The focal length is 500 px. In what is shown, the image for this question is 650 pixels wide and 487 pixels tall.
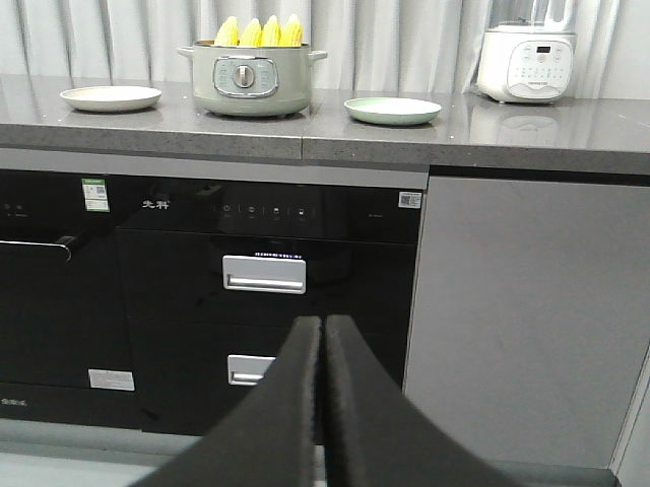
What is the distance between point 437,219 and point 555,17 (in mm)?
660

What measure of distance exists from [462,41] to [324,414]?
1454 mm

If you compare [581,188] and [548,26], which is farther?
[548,26]

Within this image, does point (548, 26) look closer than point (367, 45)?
Yes

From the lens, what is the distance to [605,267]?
93.5 cm

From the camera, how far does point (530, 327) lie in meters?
1.001

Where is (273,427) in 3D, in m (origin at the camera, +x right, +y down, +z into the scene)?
(-0.007, 0.028, 0.072)

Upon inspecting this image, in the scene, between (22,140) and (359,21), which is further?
(359,21)

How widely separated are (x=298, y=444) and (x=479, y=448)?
1222 millimetres

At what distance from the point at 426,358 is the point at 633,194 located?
0.494m

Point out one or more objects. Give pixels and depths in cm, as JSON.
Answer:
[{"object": "bright yellow husked corn cobs", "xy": [258, 29], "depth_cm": 110.8}]

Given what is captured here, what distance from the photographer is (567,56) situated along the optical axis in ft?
3.904

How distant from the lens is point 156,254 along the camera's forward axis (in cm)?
100.6

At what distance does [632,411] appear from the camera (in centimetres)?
105.4

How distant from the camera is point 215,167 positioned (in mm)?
921

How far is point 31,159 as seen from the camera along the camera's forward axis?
94.4 cm

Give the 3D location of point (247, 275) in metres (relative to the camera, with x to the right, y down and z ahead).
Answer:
(-0.152, 0.094, 1.009)

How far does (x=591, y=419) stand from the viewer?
3.541 ft
